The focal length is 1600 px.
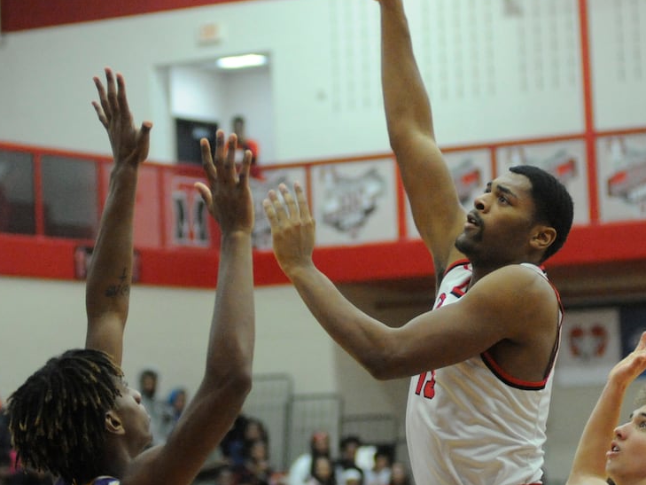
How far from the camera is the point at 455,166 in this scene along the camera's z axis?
18590 millimetres

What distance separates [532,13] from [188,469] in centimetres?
1802

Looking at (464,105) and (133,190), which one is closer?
(133,190)

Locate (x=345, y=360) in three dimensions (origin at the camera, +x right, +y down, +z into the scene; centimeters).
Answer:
(28, 148, 2015)

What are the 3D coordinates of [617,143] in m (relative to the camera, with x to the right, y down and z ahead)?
(3.31, -1.12, 18.00)

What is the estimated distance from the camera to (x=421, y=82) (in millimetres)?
5162

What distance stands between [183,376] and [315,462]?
10.3 feet

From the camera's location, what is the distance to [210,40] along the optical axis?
22.7 metres

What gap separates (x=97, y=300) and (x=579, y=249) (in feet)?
46.6

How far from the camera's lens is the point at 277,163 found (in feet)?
67.9

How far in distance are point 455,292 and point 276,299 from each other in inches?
613

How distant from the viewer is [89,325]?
4.46 metres

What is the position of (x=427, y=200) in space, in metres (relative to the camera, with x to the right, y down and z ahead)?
(0.33, -0.13, 5.10)

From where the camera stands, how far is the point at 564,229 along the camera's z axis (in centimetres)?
468

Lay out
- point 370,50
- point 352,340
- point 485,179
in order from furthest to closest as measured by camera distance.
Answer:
point 370,50, point 485,179, point 352,340

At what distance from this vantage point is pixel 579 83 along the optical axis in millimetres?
20663

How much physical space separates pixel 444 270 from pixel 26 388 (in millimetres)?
1789

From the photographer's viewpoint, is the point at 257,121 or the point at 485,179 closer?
the point at 485,179

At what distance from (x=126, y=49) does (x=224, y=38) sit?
153 centimetres

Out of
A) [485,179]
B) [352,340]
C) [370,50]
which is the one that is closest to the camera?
[352,340]

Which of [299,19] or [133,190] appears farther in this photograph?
[299,19]

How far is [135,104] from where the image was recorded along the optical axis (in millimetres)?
22953

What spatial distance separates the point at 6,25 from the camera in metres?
23.7
